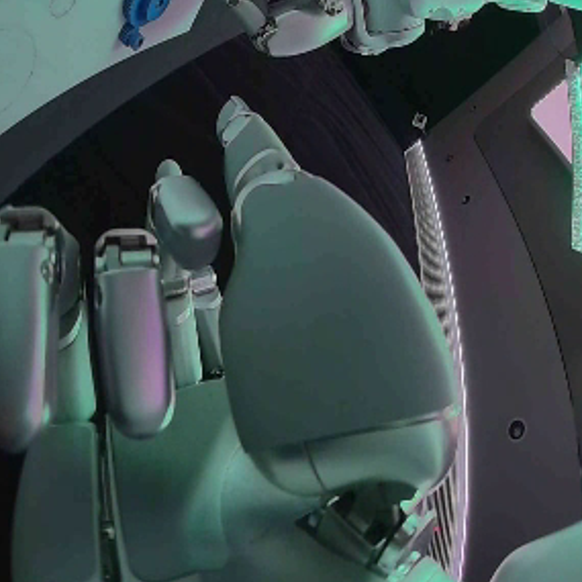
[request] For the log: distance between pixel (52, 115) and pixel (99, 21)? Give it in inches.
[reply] They're about 3.8 in apart.
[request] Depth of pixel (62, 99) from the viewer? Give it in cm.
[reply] Depth: 17.9 cm.
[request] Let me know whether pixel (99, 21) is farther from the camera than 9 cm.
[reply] Yes
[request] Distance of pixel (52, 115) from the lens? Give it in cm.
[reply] Roughly 18.0 cm.
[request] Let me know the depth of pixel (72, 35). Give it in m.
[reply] Estimated at 0.129 m.
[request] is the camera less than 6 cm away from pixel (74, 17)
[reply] No
